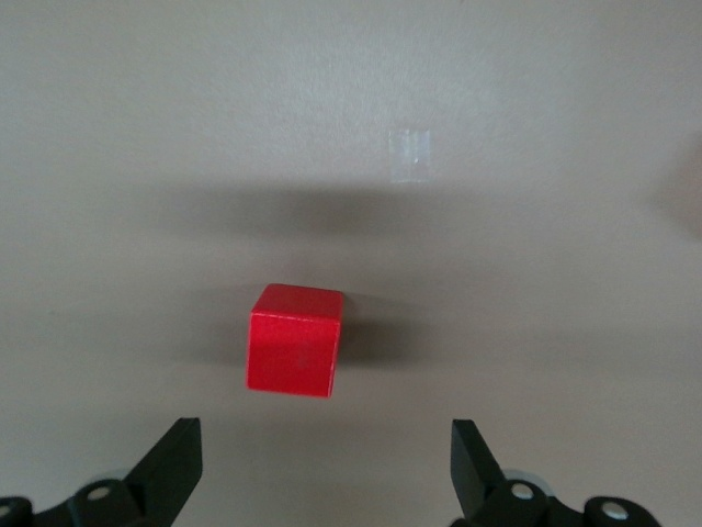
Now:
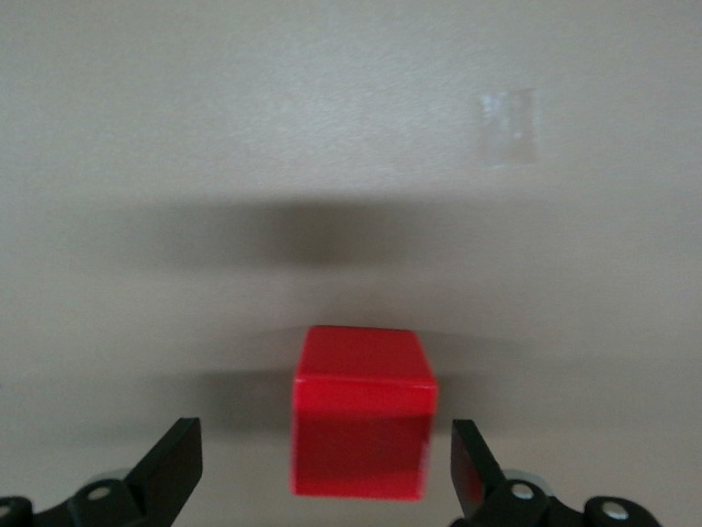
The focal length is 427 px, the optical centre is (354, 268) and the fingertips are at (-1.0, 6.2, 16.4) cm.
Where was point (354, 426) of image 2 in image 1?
[288, 346]
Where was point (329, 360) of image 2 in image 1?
[277, 303]
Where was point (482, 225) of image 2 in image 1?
[390, 219]
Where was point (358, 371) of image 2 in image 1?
[293, 311]
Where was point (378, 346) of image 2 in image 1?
[313, 298]
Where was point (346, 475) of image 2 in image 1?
[282, 378]
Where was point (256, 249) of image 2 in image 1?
[230, 224]
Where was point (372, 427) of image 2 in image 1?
[300, 347]
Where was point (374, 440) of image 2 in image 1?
[301, 356]
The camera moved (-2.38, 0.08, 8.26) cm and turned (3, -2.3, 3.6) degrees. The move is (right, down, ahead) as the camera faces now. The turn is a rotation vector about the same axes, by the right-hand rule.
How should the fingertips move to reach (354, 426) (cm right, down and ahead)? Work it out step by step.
Match in image 1: (288, 346)
Lens distortion: small
Corrected for the turn = (288, 346) rotated by (-3, 2.3, -3.6) degrees = (311, 372)
Parallax in y = 372 - 426 = -54 px
Pixels from centre = 372 - 268 = 104 px
Depth = (focal length * move down - pixels from centre * move ahead) / parallax = (427 * 0.08 - 104 * 8.26) / (-54) = (34.16 - 859.04) / (-54) = -824.88 / (-54) = 15.3 cm
Right of the camera = (x - centre x) * depth / focal length = (354 - 354) * 15.3 / 427 = 0.0 cm
Down from the camera = (y - centre y) * depth / focal length = (426 - 268) * 15.3 / 427 = 5.7 cm
Offset = (right, down, depth) - fingertips = (0.0, 5.7, 15.3) - (-1.0, 6.2, 16.4) = (1.0, -0.5, -1.1) cm
If I closed now, would that point be between the fingertips? yes
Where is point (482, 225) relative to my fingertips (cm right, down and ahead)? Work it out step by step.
Match in image 1: (390, 219)
Lens distortion: small
Corrected for the turn = (390, 219) rotated by (-3, 2.3, -3.6) degrees = (405, 239)
Parallax in x = 405 - 482 = -77 px
Pixels from centre = 405 - 354 = 51 px
Depth = (focal length * move right - pixels from centre * move ahead) / parallax = (427 * (-2.38) - 51 * 8.26) / (-77) = (-1016.26 - 421.26) / (-77) = -1437.52 / (-77) = 18.7 cm
Right of the camera = (x - centre x) * depth / focal length = (482 - 354) * 18.7 / 427 = 5.6 cm
Down from the camera = (y - centre y) * depth / focal length = (225 - 268) * 18.7 / 427 = -1.9 cm
Offset = (right, down, depth) - fingertips = (5.6, -1.9, 18.7) - (-1.0, 6.2, 16.4) = (6.6, -8.1, 2.3) cm
If I closed now, would that point be between the fingertips? no
